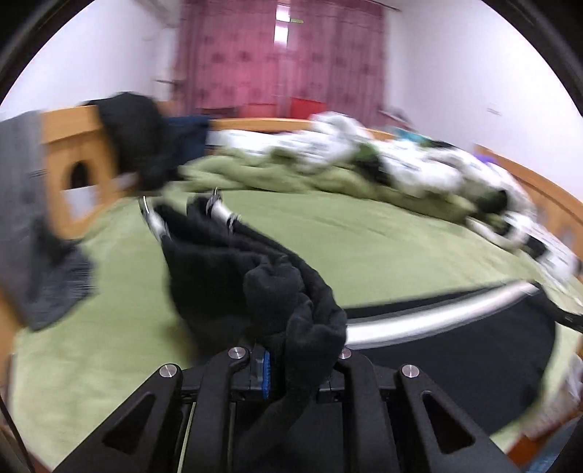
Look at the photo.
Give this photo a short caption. Dark clothing held above a bed
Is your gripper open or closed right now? It is closed on a piece of dark fabric.
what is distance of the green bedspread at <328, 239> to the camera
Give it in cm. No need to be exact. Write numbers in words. Fifty-one centimetres
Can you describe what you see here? My gripper is holding a bunched piece of dark fabric over a bed with a green cover, where a black garment with a white stripe lies and more clothes are piled along the far side.
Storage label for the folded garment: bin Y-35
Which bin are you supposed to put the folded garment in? The folded garment should go in bin Y-35.
